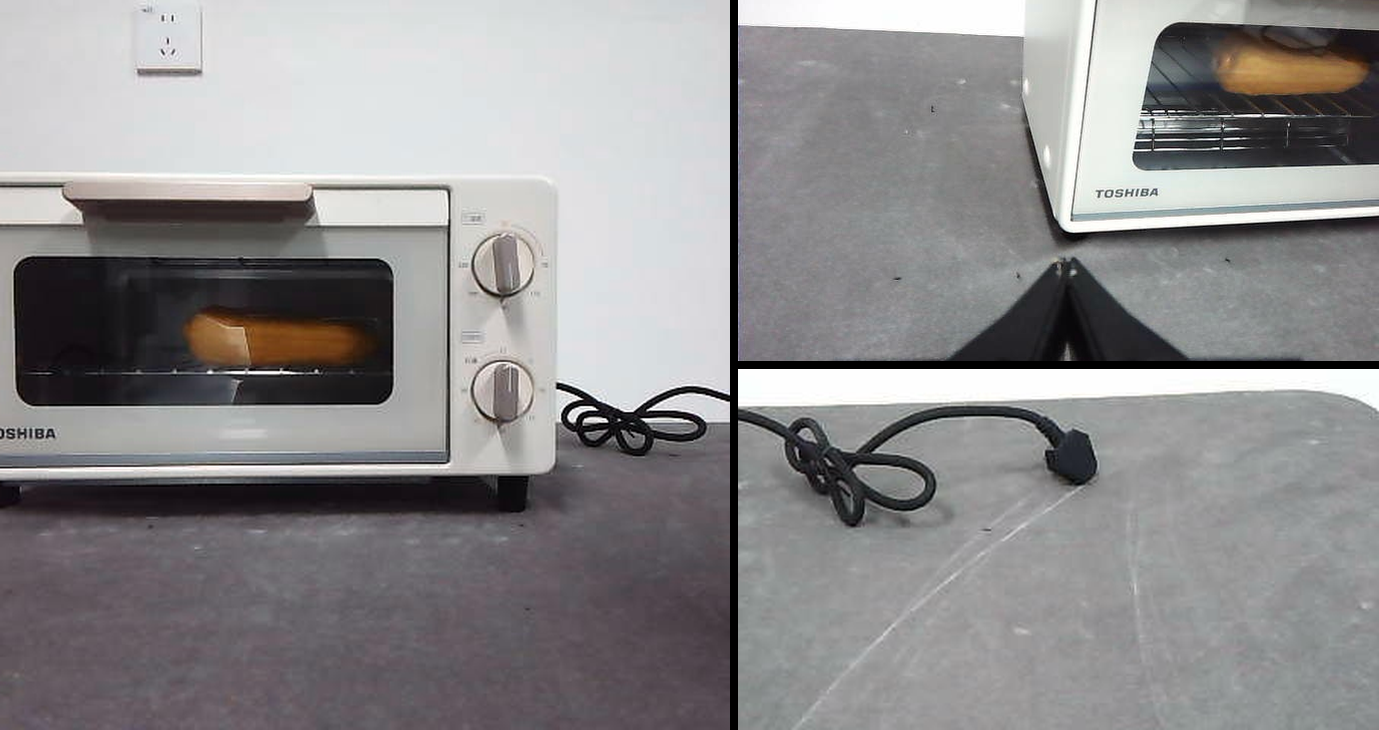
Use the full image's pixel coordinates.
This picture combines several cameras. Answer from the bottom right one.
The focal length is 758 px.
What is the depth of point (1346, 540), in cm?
47.0
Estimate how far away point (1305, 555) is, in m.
0.455
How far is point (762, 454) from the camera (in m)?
0.597
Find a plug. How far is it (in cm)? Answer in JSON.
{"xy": [1072, 455], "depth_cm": 53.6}
